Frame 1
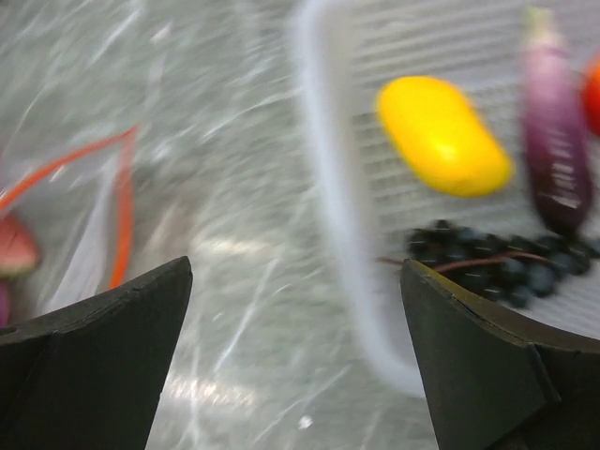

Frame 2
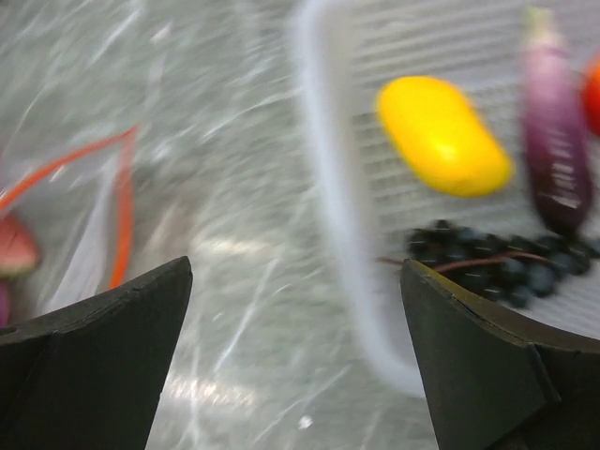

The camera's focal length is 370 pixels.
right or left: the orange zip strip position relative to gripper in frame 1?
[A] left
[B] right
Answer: [A]
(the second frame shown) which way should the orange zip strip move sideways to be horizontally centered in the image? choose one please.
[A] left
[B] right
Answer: [B]
